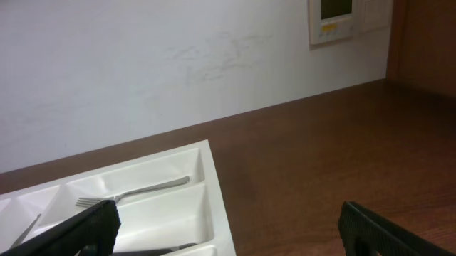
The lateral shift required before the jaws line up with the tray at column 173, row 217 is 7.7 cm left.
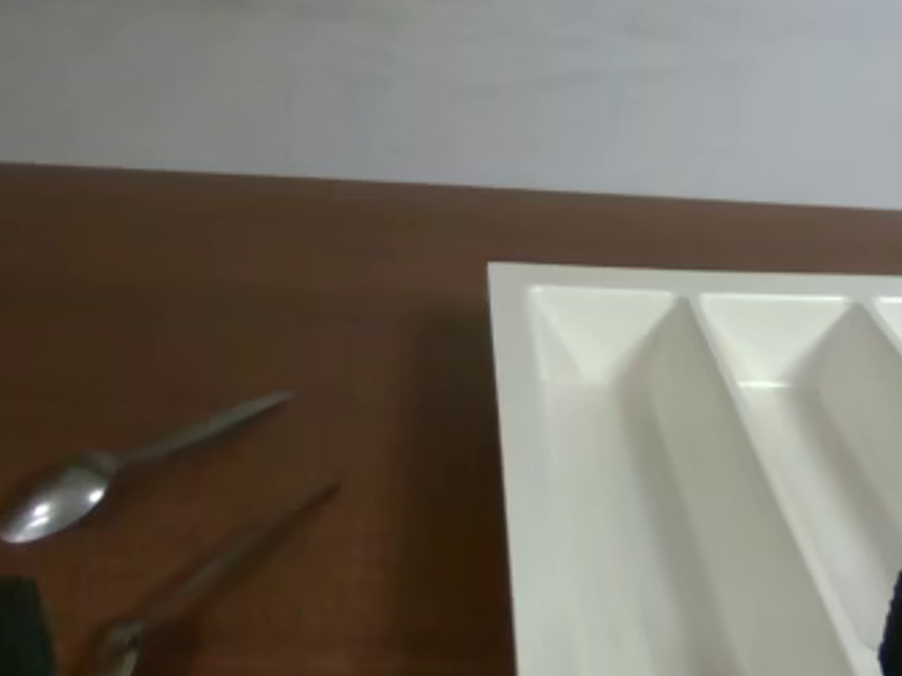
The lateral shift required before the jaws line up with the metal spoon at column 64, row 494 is 15.1 cm left.
